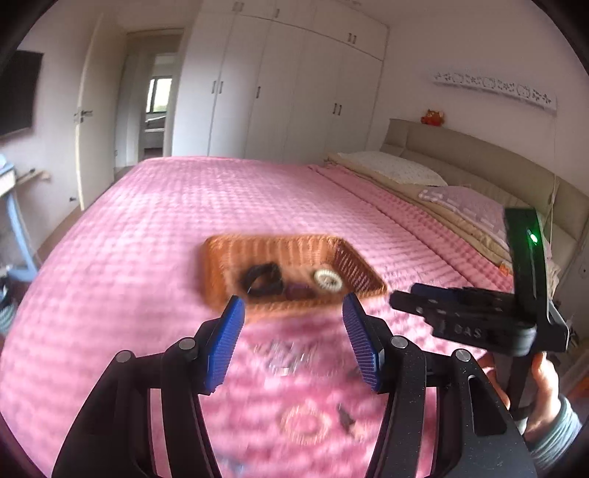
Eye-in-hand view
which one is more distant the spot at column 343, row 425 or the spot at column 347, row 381 The spot at column 347, row 381 is further.
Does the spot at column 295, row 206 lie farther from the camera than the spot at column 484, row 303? Yes.
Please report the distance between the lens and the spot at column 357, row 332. It's roughly 8.8 centimetres from the lens.
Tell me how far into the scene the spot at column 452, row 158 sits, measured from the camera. Estimated at 124.5 centimetres.
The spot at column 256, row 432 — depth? It's about 17.4 centimetres away.
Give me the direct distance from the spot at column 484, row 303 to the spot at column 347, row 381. It comes to 19.5 centimetres.
